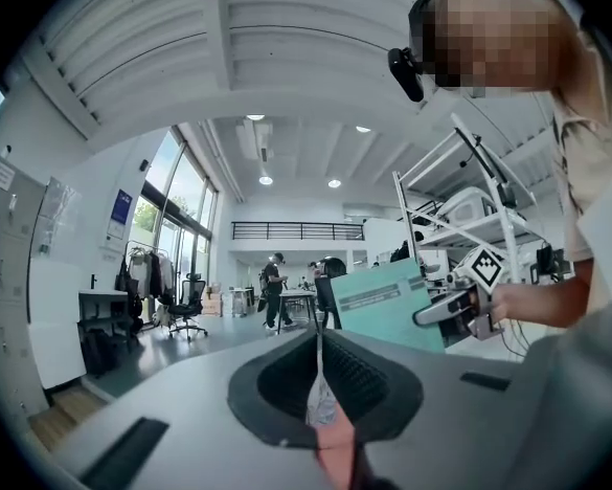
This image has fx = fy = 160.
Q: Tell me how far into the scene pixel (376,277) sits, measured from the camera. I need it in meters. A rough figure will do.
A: 0.3 m
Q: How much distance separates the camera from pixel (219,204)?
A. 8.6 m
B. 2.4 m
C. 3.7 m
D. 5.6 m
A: D
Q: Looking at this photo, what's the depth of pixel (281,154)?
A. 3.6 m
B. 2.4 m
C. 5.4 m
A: C
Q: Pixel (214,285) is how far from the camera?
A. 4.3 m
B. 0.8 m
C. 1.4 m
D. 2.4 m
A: A
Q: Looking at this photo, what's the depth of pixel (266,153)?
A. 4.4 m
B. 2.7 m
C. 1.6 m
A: A
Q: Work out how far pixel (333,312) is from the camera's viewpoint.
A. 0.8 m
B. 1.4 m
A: B
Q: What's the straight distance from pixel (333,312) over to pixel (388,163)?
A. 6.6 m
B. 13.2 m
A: A
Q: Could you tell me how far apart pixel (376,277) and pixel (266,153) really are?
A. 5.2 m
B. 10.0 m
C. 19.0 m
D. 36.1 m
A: A
